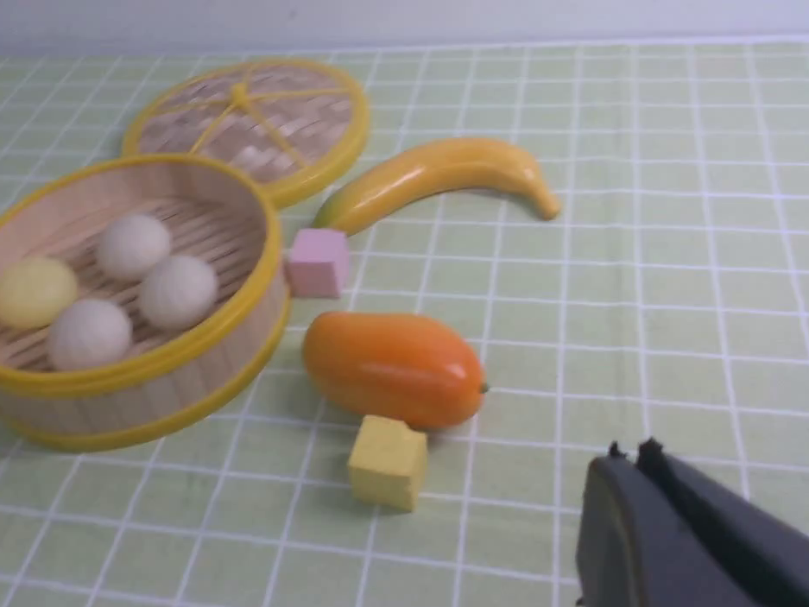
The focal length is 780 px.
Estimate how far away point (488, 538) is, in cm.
41.0
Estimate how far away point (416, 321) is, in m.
0.45
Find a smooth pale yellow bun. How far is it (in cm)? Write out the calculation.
Pixel: (33, 292)
Edge pixels: (1, 321), (64, 263)
Span in the image = sqrt((64 - 1)^2 + (321 - 263)^2) = 86 px
Physical span: about 5.6 cm
Depth = focal length * physical span / span in the image = 780 * 5.6 / 86 = 50.8 cm
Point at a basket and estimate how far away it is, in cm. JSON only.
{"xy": [110, 407], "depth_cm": 46.3}
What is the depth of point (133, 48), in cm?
86.2
